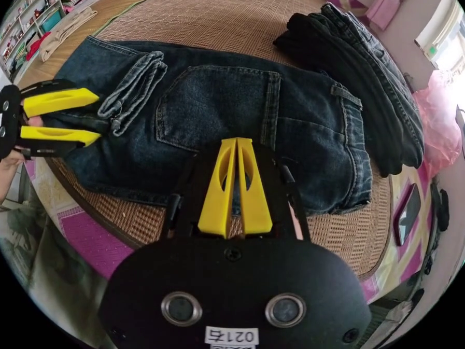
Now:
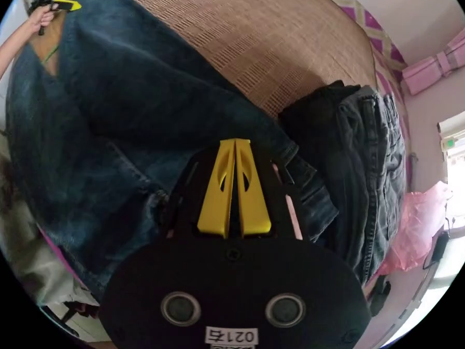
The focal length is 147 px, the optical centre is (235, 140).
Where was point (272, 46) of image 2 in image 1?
[248, 16]
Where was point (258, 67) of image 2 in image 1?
[244, 27]
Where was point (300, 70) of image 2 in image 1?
[276, 24]
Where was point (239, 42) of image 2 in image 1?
[223, 18]
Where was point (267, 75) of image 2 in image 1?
[253, 30]
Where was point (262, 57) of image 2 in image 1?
[244, 22]
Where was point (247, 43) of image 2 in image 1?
[229, 18]
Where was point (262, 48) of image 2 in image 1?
[241, 18]
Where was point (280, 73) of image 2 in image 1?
[261, 28]
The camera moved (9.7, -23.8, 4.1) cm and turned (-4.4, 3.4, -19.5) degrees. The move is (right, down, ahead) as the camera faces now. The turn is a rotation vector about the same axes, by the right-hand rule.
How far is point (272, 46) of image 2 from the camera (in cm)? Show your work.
Match in image 1: (248, 16)
Lens distortion: too large to triangulate
Estimated depth ≈ 49.0 cm
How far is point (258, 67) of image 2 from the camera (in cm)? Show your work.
Match in image 1: (244, 27)
Lens distortion: too large to triangulate
Estimated depth ≈ 43.7 cm
